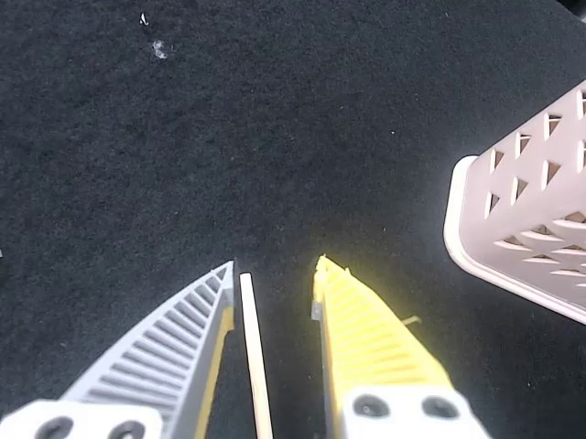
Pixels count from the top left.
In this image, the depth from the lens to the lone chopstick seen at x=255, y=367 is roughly 17 cm.
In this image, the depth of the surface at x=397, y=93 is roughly 25 cm.
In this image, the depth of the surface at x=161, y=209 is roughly 19 cm.
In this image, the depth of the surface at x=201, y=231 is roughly 19 cm.
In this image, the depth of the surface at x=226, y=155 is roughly 21 cm.
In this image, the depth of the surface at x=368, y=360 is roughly 9 cm.
